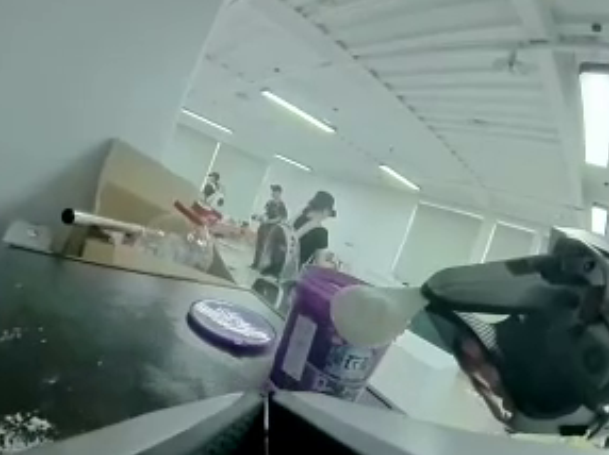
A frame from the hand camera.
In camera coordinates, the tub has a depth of 38 cm.
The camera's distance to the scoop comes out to 19 cm.
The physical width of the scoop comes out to 4 cm.
